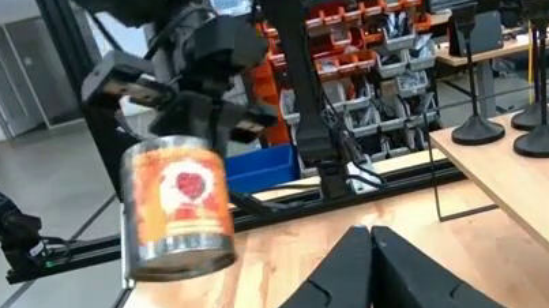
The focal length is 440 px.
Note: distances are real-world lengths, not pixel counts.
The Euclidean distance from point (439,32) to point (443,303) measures 256 cm.
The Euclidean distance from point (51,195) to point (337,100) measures 279 cm.
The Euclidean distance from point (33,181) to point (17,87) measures 175 cm.
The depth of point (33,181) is 448 cm.
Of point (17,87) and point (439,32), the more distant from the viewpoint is point (17,87).
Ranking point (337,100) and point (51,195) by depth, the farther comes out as point (51,195).
